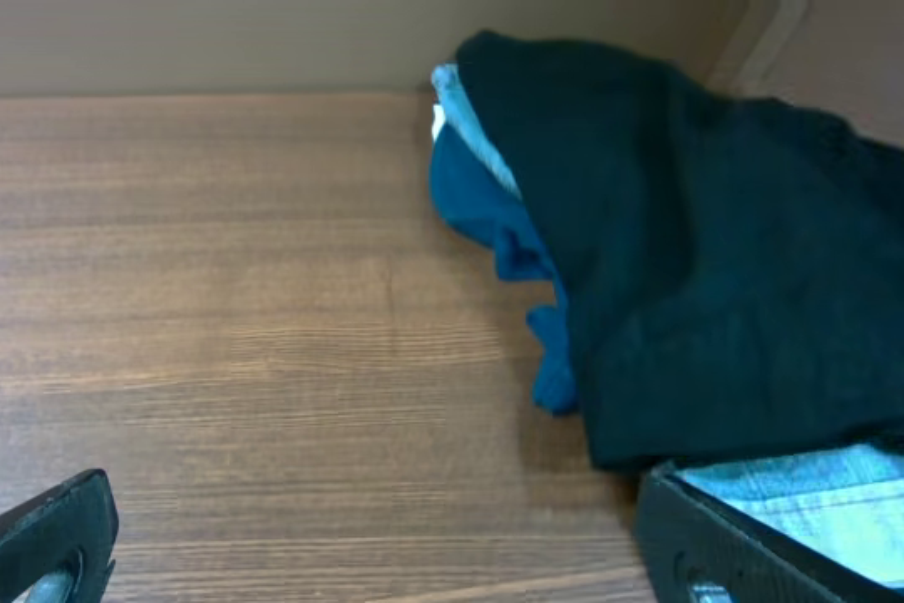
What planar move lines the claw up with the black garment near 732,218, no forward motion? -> right 16.3cm; up 0.0cm
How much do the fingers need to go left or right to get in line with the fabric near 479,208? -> right 6.5cm
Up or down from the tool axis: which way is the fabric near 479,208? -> down
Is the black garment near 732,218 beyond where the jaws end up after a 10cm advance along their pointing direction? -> yes
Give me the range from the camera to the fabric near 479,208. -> roughly 39.3cm
